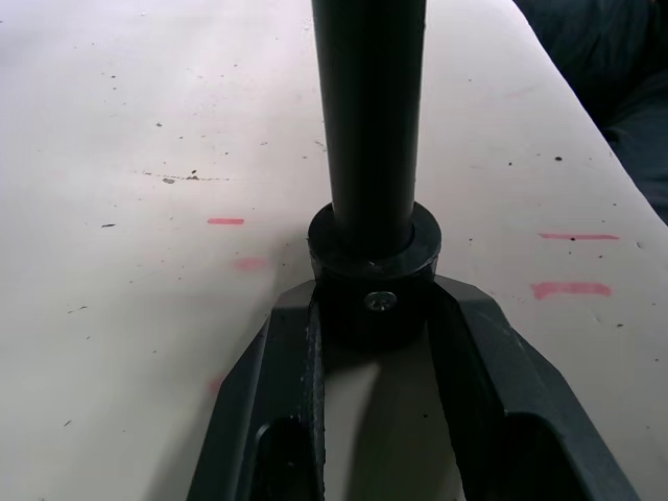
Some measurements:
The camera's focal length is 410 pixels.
Q1. How much distance separates the camera from the point at column 377, row 380? In centimeters, please. Tell me briefly.
A1. 9.3 cm or so.

Q2. If I'm looking through this camera, how far away is the point at column 279, row 261? In centimeters, please. Tell me briefly.
A2. Its depth is about 11.5 cm.

Q3. Find the depth of the point at column 142, row 105. In centimeters, please. Tell me briefly.
A3. Somewhere near 17.0 cm.

Q4. Out of the point at column 237, row 152 and the point at column 492, row 219, which one is the farther away? Tell me briefly.
A4. The more distant is the point at column 237, row 152.

